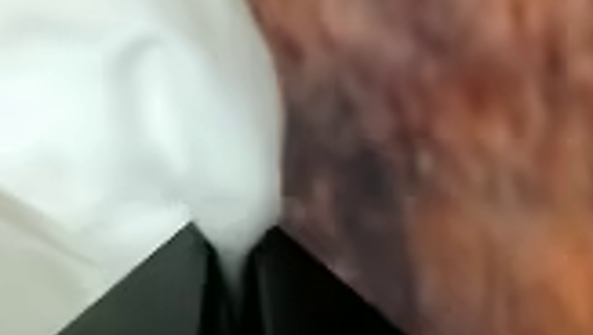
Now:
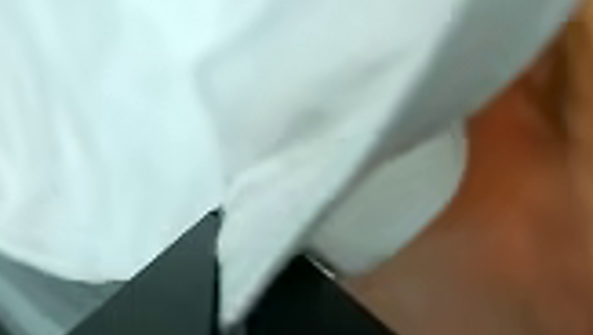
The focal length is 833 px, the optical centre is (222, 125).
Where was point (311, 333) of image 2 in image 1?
on the gripper
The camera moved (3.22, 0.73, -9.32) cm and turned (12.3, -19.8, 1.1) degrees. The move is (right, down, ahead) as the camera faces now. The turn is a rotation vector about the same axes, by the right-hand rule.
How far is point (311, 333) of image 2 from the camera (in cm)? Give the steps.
Same point in image 1: it moves with the camera, so can't triangulate
Depth: about 11.3 cm
